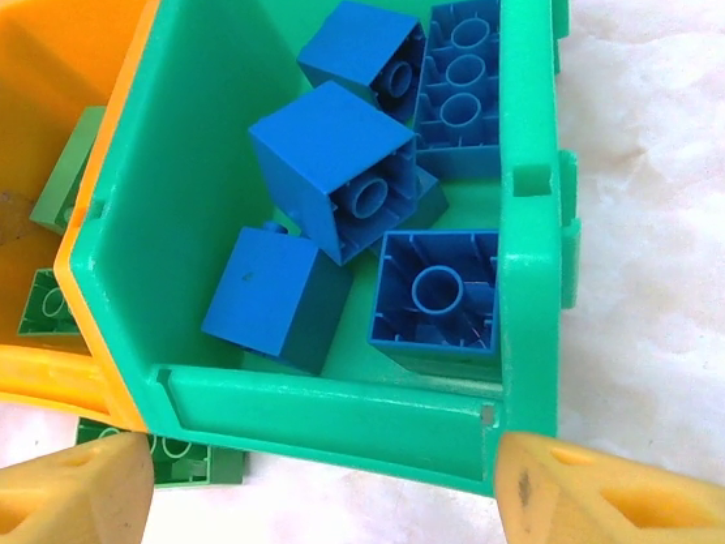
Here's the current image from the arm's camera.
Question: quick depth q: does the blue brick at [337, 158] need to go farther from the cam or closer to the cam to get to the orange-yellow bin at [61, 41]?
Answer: farther

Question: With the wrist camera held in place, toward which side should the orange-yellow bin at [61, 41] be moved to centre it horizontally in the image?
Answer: right

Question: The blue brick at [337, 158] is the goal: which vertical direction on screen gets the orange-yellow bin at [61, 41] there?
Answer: down

